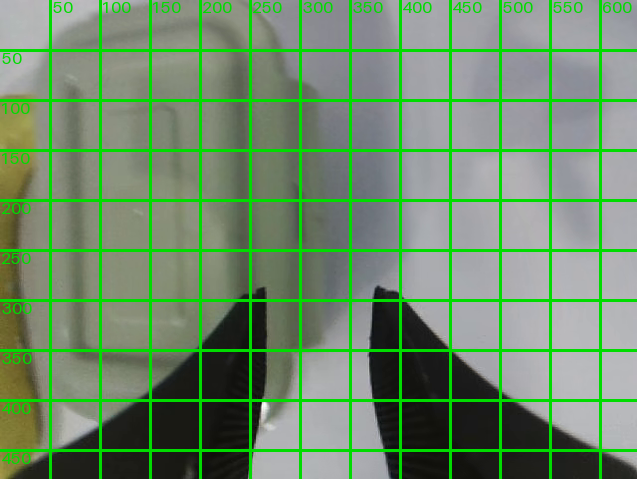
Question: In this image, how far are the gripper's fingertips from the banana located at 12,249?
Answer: 20.8 centimeters.

